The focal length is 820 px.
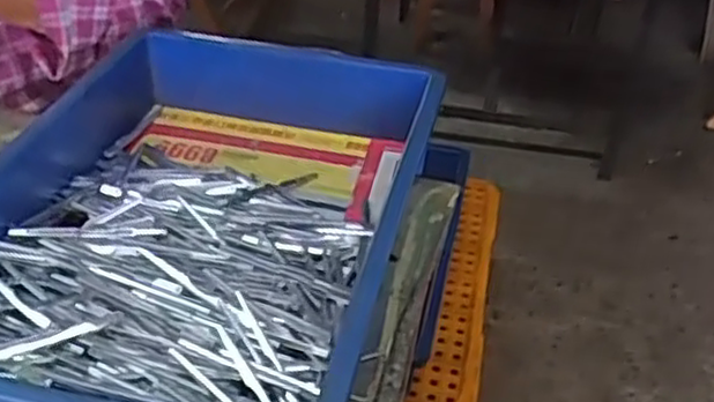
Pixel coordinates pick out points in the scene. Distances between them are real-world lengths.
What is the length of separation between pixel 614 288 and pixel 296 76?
837 mm

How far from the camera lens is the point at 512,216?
146.3cm

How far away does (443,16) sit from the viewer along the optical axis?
6.978 feet

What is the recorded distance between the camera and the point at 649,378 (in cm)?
121.2

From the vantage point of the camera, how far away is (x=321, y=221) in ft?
2.05

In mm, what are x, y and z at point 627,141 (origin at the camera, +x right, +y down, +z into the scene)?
(529, -115, 1626)

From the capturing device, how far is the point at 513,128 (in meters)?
1.64

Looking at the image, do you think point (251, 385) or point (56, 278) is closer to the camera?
point (251, 385)

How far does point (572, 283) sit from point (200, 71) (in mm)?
841

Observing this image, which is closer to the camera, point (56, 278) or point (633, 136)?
point (56, 278)

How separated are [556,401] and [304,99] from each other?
0.65m

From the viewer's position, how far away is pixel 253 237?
22.95 inches

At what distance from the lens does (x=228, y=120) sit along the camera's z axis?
2.459 ft

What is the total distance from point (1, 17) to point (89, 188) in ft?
0.82

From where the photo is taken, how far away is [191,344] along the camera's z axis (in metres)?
0.48

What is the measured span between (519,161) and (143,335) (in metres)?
1.28

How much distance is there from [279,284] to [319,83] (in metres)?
0.26

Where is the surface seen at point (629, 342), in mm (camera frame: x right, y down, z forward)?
(422, 221, 1275)

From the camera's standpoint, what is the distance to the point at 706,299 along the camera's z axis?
4.390ft

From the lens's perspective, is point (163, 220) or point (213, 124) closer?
point (163, 220)

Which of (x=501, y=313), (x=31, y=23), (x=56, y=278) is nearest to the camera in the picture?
(x=56, y=278)

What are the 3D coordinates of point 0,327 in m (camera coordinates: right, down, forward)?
(-0.221, 0.079, 0.504)

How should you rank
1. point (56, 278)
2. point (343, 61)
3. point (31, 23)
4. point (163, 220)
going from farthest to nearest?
point (31, 23)
point (343, 61)
point (163, 220)
point (56, 278)
